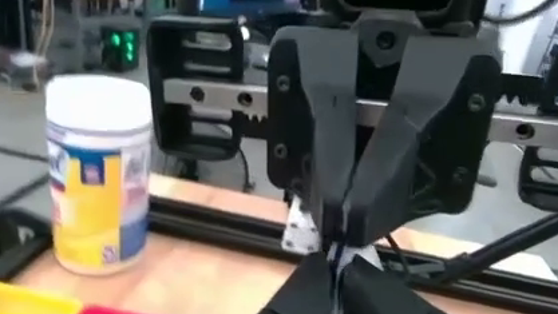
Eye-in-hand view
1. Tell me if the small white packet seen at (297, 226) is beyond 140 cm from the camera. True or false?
false
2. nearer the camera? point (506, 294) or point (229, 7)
point (506, 294)
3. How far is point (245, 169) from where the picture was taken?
199.9 cm
